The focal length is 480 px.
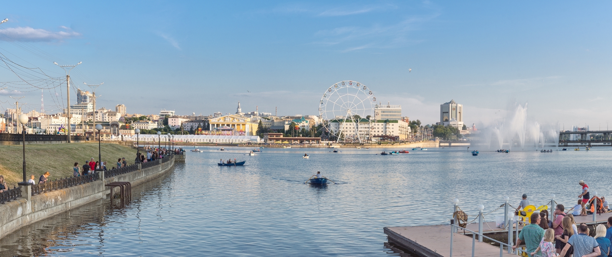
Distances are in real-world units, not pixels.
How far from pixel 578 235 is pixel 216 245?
1418cm

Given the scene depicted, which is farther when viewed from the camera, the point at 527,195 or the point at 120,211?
the point at 527,195

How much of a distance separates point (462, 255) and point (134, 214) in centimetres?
2004

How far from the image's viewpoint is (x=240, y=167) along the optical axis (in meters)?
79.1

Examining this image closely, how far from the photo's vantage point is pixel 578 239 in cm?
1124

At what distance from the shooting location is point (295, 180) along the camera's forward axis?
55.8 m

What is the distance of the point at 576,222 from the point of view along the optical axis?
70.5 feet

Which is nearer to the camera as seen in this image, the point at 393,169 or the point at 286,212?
the point at 286,212

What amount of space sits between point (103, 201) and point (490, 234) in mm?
24773

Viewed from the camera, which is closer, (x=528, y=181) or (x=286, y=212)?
(x=286, y=212)

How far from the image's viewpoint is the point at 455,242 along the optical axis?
57.7 ft

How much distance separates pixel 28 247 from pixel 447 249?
53.1 ft

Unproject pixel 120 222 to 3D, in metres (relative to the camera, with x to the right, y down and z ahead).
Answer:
(-10.00, 5.07, 25.59)

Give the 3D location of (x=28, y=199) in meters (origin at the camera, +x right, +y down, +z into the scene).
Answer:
(-12.81, 3.28, 21.91)

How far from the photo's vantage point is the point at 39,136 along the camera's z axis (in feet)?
185

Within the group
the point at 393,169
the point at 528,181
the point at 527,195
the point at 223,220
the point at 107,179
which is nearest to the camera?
the point at 223,220

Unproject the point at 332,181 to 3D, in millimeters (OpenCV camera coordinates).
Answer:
(2918, 5837, 52094)

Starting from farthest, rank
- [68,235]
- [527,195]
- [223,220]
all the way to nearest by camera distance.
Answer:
[527,195]
[223,220]
[68,235]

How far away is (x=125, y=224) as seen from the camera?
2523 centimetres

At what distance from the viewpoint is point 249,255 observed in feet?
62.7

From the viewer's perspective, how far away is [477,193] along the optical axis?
1711 inches

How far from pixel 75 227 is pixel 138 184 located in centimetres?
2144

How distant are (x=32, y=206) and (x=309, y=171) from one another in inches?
2022
